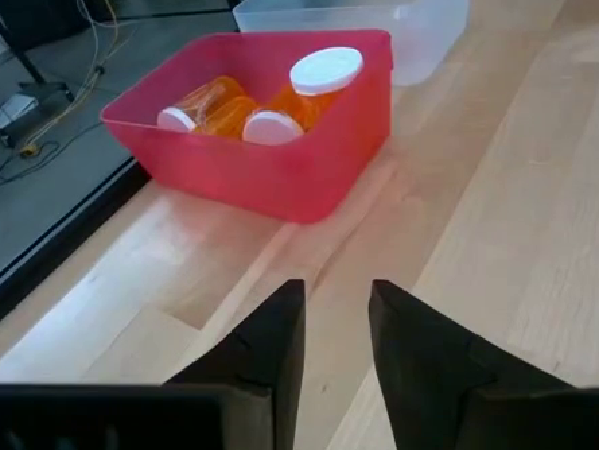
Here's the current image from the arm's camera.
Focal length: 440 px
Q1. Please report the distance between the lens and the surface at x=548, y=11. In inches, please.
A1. Looks like 14.0in.

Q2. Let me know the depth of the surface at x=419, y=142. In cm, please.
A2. Roughly 28.6cm.

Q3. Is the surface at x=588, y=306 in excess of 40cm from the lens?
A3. no

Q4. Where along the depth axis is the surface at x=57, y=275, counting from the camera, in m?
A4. Roughly 0.296m.

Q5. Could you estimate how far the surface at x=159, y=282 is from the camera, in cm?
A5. Somewhere near 26.3cm.

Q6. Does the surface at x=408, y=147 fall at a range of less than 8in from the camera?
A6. no

